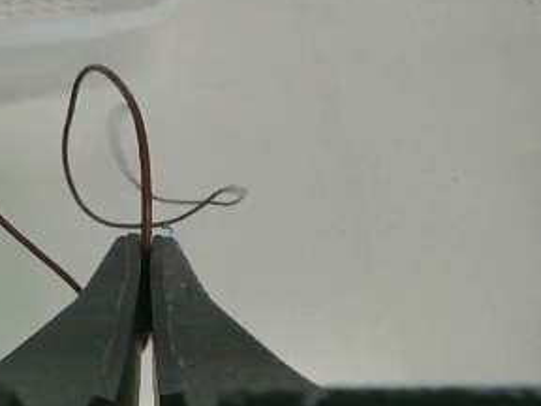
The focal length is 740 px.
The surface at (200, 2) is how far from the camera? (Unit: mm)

584

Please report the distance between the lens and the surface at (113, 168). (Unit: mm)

514

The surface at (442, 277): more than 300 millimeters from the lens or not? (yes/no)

Yes.

